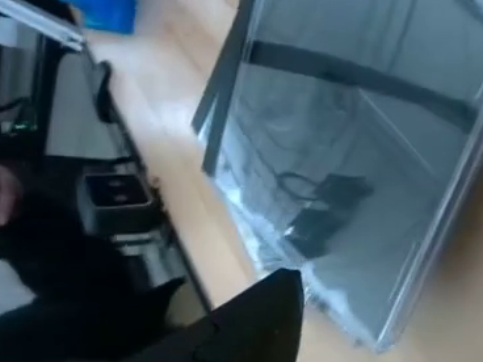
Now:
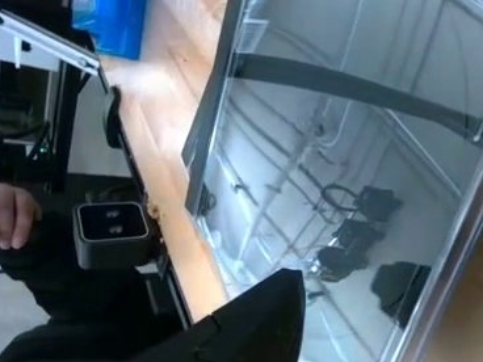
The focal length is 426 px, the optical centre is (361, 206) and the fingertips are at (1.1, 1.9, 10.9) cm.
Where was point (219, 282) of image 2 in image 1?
[232, 242]
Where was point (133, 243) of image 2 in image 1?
[137, 210]
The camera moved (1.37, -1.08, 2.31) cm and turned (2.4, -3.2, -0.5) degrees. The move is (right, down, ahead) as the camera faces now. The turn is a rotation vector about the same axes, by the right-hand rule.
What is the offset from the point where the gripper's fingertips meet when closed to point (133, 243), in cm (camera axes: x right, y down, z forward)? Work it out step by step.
Match in image 1: (137, 210)
Lens distortion: small
With the camera's turn undone = (137, 210) rotated by (-2.4, 3.2, 0.5) degrees = (166, 226)
Shift in x = 166 - 133 = 33 px
Pixels from centre = 166 - 361 = -195 px
Depth = (focal length * move right - pixels from centre * move ahead) / shift = (426 * 1.37 - (-195) * 2.31) / 33 = (583.62 - (-450.45)) / 33 = 1034.07 / 33 = 31.3 cm
Right of the camera ≈ -17.0 cm
Down from the camera ≈ 2.7 cm
From the fingertips = (right, down, depth) - fingertips = (-17.0, 2.7, 31.3) - (1.1, 1.9, 10.9) = (-18.1, 0.8, 20.4) cm
Between the fingers? no
